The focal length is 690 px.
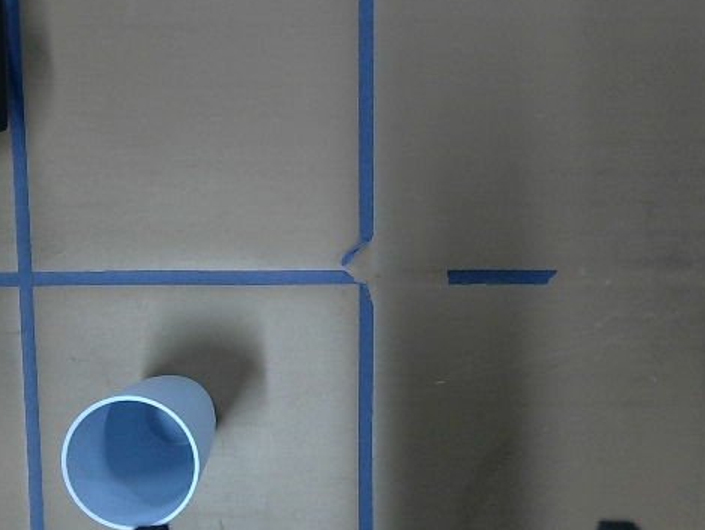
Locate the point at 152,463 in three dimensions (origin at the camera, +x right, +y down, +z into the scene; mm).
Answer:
(-137, 135, 468)

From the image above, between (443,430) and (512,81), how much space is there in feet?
0.799

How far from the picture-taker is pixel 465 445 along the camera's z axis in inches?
19.31

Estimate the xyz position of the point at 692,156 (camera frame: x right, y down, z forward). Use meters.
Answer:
(0.228, -0.072, 0.472)

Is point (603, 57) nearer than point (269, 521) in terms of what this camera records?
Yes

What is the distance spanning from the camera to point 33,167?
0.477 m

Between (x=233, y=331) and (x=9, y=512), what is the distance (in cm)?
21.5

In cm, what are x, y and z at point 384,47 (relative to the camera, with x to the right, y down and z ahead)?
(2.1, -14.6, 46.8)

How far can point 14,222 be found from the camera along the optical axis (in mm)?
481

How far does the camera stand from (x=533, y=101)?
0.470 meters

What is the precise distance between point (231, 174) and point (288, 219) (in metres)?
0.050

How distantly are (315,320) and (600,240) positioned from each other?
20.3cm

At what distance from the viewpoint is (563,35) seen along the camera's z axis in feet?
1.527

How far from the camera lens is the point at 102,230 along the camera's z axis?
18.93 inches

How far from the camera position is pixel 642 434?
0.488 metres

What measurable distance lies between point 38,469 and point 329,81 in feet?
1.136

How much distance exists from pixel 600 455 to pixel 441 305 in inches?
6.10

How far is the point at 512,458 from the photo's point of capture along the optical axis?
0.491 m

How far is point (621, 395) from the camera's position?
486 mm
